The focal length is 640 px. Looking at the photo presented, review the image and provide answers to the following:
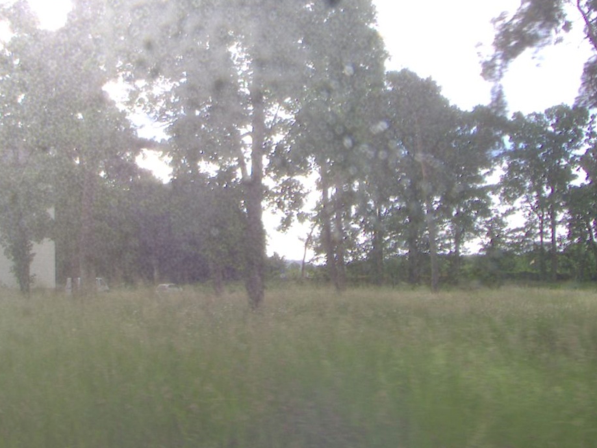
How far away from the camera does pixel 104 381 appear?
5.05 metres

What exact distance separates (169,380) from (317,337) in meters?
1.20

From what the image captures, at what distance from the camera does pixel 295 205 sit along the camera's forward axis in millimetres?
21185

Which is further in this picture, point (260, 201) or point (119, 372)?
point (260, 201)

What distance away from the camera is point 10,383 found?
4995 mm

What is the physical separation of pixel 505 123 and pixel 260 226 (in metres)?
12.9

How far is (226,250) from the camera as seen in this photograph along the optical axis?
23.5 meters

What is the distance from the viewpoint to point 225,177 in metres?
19.8

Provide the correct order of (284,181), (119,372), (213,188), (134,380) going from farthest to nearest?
(284,181) → (213,188) → (134,380) → (119,372)

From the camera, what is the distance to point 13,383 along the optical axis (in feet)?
15.6

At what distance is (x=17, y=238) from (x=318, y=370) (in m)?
24.7

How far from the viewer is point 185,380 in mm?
4833

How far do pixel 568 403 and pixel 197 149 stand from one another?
16112 mm

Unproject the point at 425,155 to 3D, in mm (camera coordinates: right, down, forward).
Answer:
(8915, -4615, 47951)

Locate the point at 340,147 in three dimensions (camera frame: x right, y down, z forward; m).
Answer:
(1.36, -2.44, 22.11)

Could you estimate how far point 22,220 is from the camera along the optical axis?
84.3 feet

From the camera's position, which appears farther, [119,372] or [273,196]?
[273,196]

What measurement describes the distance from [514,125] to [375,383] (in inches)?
185

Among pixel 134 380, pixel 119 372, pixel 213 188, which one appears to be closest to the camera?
pixel 119 372

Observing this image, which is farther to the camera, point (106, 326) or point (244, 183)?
point (244, 183)

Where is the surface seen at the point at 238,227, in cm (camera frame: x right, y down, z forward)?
(-219, 12, 2288)

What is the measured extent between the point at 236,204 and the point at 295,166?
216 centimetres

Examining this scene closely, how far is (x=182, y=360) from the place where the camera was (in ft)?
13.6
